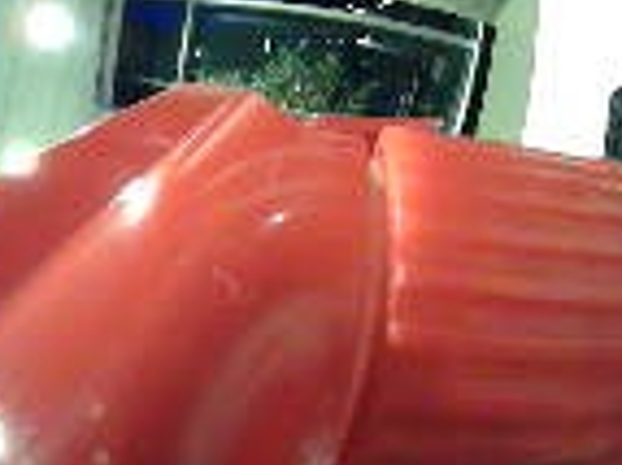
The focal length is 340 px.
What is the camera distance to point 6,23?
1.797 m

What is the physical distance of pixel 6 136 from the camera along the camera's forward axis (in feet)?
7.695

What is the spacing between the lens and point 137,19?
10.041 ft

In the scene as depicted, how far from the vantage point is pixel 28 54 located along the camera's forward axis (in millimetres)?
2170

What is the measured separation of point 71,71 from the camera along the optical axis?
2.770 metres

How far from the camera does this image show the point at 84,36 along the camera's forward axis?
270.2cm

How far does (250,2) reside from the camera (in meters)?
2.877

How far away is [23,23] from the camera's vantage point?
6.421ft
